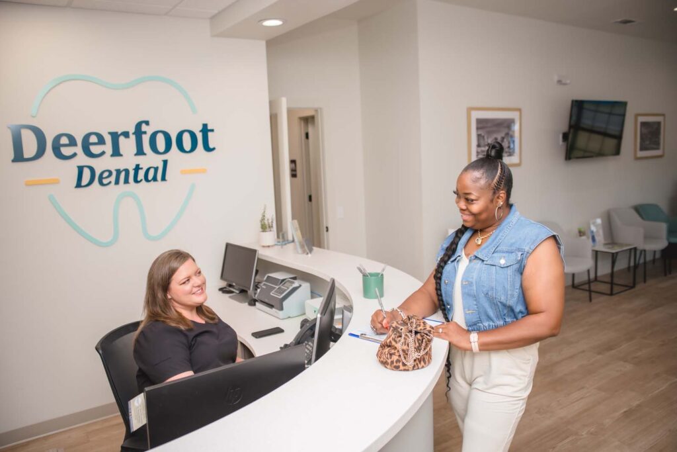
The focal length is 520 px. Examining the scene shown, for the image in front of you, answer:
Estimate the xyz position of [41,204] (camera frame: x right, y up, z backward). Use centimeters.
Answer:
(-196, 14, -341)

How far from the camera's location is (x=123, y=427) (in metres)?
3.51

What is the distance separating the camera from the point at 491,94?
17.7 feet

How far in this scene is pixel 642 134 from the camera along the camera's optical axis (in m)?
7.11

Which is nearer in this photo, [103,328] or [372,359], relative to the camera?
[372,359]

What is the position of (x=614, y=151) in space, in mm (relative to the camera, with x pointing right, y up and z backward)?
(3493, 945, -6527)

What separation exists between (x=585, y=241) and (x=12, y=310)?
18.0 ft

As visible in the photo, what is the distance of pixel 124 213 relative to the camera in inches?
146

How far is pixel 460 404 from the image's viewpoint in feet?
6.29

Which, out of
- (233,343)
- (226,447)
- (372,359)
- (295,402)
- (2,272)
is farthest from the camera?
(2,272)

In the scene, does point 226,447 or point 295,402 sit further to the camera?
point 295,402

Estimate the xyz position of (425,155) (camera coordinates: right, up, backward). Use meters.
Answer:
(0.83, 0.68, -4.94)

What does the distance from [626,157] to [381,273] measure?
19.2 feet

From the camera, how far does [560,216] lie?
6250mm

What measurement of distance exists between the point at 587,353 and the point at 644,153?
4141 millimetres

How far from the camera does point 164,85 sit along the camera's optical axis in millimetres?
3820

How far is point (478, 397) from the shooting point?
179 cm

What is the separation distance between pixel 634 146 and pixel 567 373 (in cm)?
443

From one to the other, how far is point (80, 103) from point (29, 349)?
1.68 m

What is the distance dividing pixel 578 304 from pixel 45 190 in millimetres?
5221

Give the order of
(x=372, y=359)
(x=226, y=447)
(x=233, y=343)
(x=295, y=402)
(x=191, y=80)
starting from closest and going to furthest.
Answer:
(x=226, y=447) → (x=295, y=402) → (x=372, y=359) → (x=233, y=343) → (x=191, y=80)

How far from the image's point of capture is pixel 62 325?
354 centimetres

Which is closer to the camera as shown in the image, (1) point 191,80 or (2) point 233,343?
(2) point 233,343
